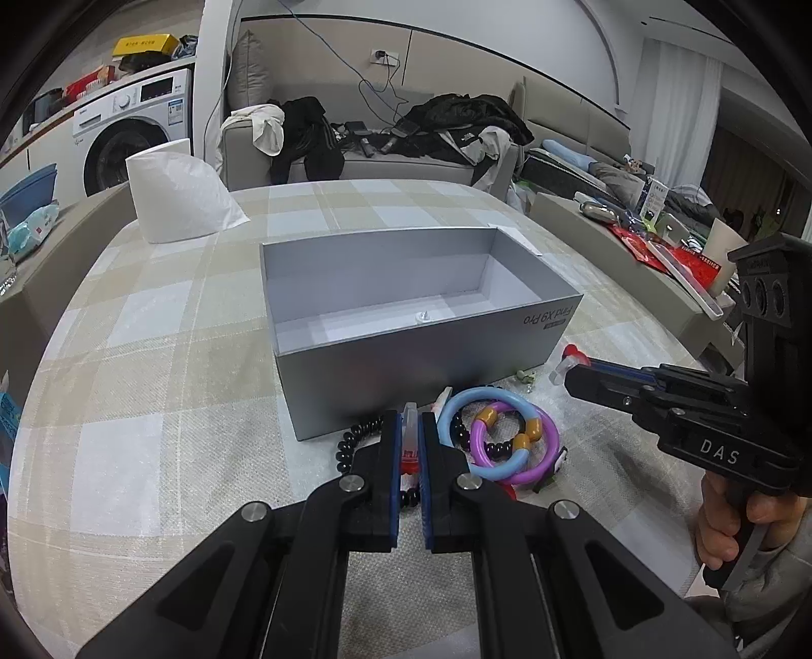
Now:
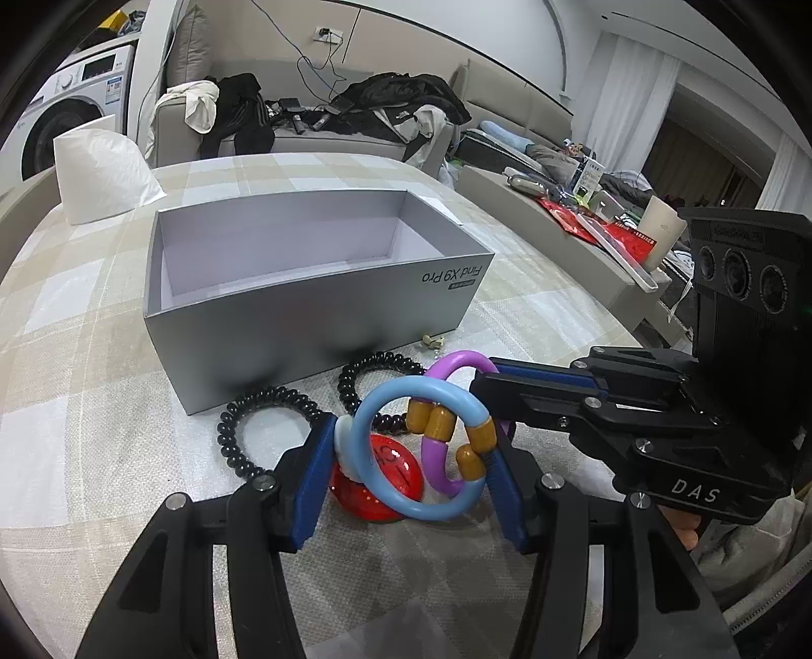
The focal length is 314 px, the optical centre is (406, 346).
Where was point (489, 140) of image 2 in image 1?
[553, 160]
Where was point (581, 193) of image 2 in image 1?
[648, 217]
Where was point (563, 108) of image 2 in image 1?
[620, 122]
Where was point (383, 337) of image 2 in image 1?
[483, 373]
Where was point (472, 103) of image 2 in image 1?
[533, 122]
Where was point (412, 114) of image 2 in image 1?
[477, 136]
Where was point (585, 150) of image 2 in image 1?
[645, 166]
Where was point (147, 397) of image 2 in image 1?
[255, 422]
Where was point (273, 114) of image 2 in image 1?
[340, 137]
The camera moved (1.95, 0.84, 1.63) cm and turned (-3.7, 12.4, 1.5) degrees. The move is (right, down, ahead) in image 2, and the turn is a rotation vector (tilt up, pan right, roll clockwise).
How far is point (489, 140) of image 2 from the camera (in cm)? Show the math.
In image 1: (553, 160)
Lens distortion: too large to triangulate
Estimated depth ≈ 172.7 cm
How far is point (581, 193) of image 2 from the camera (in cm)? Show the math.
In image 1: (648, 217)
Lens distortion: too large to triangulate
Estimated depth ≈ 52.0 cm
